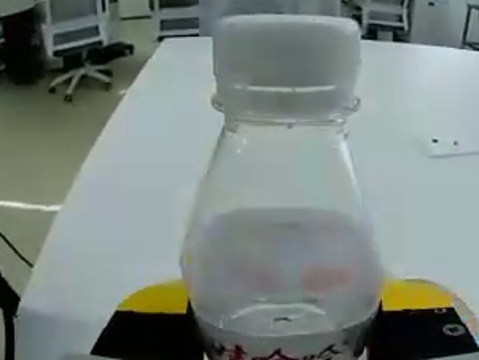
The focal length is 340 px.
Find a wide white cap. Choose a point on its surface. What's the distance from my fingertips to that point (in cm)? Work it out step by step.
Where the fingertips would meet: at (278, 263), depth ~ 12.4 cm
Wide white cap: at (284, 66), depth ~ 5.8 cm
Forward = object depth - fingertip depth = 5.8 - 12.4 = -6.6 cm
Right of the fingertips ~ 0.2 cm
Down from the fingertips ~ -6.2 cm
Distance = sqrt(forward**2 + right**2 + down**2) = sqrt((-6.6)**2 + 0.2**2 + (-6.2)**2) = 9.1 cm
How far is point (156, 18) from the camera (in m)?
2.114
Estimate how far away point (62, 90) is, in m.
2.361
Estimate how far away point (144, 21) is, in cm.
451.1
